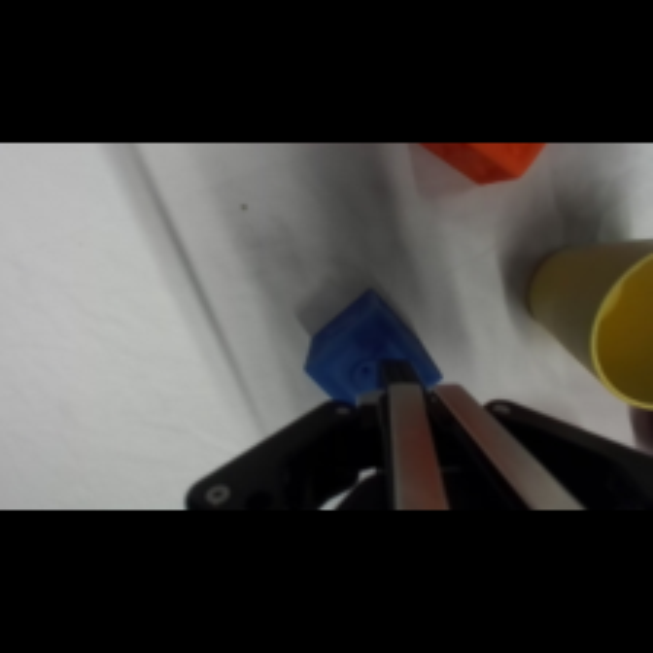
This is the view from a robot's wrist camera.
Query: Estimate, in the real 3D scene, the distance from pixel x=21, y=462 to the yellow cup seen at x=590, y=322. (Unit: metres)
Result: Approx. 0.407 meters.
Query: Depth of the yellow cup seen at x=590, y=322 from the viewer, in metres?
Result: Approx. 0.160 meters.
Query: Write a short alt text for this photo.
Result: A robot gripper works above a white surface scattered with a few brightly coloured objects.
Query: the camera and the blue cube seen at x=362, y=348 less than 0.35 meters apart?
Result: Yes.
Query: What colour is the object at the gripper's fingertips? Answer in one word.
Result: Blue
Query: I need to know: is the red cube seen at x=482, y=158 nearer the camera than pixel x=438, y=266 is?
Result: Yes.
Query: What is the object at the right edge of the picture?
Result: It is a yellow cup lying tilted with its open end facing the lower right.
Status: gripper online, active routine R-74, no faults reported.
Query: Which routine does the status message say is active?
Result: Routine R-74
